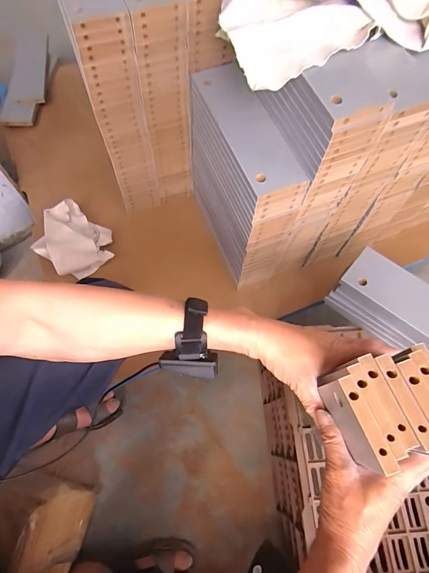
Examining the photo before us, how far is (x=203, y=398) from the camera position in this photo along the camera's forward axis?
731 mm

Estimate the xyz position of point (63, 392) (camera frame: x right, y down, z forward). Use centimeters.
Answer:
(-19.3, 13.8, 38.0)

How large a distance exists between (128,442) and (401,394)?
632 millimetres

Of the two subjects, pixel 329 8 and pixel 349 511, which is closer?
pixel 349 511

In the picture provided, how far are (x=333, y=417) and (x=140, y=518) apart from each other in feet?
1.839

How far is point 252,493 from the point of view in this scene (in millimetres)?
636

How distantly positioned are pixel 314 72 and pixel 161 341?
0.387 meters

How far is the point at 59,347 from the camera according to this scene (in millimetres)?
310

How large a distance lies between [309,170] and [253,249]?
0.152 metres

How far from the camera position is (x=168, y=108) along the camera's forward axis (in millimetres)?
601

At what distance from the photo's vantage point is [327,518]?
0.272 m

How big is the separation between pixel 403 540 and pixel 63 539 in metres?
0.571

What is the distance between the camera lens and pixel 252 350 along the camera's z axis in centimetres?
34.3

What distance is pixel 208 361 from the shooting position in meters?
0.365

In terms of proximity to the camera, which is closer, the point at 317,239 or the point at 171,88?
the point at 171,88

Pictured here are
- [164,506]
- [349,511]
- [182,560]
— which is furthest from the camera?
[164,506]

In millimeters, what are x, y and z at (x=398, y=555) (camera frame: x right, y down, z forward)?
(270, 397, 417)

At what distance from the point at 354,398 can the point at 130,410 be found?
23.38 inches

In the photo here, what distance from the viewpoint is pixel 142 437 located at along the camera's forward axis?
69.9cm

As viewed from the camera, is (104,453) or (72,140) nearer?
(104,453)

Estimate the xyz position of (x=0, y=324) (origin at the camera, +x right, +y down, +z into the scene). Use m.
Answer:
(-0.186, 0.036, 0.267)

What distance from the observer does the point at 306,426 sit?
19.44 inches

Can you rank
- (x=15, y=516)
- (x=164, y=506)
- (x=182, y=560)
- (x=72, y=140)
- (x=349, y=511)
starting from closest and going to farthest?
(x=349, y=511) → (x=15, y=516) → (x=182, y=560) → (x=164, y=506) → (x=72, y=140)
